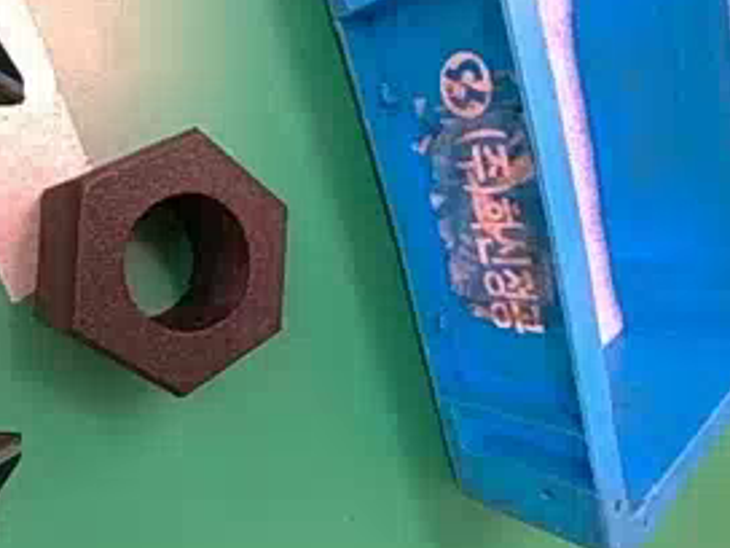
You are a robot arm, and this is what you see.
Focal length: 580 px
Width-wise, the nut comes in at 97 mm.
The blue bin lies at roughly 317 mm from the camera.
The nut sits 191 mm from the camera.
